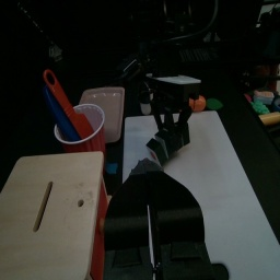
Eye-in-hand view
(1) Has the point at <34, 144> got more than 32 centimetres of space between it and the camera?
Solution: Yes
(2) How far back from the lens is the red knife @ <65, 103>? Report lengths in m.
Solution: About 0.331 metres
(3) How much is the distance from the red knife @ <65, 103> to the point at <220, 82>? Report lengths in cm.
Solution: About 50.8 centimetres
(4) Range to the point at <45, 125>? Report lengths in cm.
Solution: About 53.3 centimetres
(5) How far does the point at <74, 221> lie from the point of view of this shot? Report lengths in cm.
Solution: About 21.3 centimetres
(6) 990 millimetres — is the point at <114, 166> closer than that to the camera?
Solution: Yes
